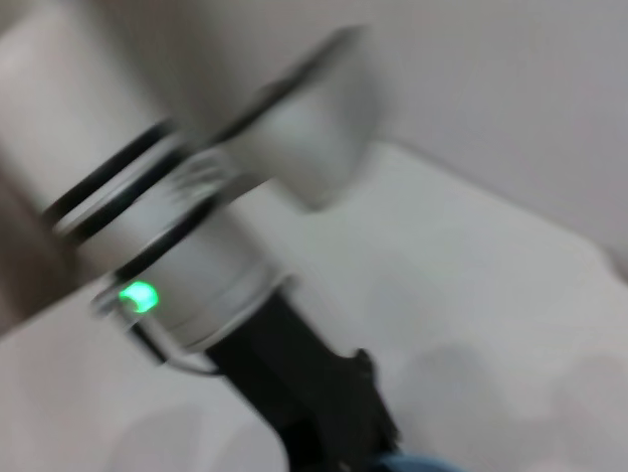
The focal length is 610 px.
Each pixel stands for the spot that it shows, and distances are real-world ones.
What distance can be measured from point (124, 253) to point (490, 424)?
29.4 centimetres

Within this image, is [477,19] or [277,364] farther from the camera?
[477,19]

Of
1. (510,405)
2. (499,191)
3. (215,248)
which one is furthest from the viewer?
(499,191)

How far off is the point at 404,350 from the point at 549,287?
0.450ft

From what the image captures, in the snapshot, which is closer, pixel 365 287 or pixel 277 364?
pixel 277 364

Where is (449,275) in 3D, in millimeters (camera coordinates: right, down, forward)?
(127, 37, 566)

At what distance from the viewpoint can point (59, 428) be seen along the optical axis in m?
0.570

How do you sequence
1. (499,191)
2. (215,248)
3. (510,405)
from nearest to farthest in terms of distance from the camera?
(215,248) < (510,405) < (499,191)

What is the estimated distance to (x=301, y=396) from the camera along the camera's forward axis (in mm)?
314

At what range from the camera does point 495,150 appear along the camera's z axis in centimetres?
60.1

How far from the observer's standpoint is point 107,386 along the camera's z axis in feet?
1.939

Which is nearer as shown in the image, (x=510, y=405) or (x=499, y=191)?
(x=510, y=405)

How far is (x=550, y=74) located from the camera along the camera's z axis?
498 millimetres

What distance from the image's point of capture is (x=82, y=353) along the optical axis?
64.1 centimetres

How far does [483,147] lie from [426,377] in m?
0.255

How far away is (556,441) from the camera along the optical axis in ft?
1.353

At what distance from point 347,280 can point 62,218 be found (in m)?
0.368

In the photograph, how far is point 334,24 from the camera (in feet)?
2.369

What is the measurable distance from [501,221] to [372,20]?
255 mm

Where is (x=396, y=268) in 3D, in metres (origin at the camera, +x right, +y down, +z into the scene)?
(0.081, 0.032, 0.594)

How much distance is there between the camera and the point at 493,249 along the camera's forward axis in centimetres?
57.9

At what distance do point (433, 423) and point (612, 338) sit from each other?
152 mm

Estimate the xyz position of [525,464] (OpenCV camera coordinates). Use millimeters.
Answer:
(140, 152, 405)
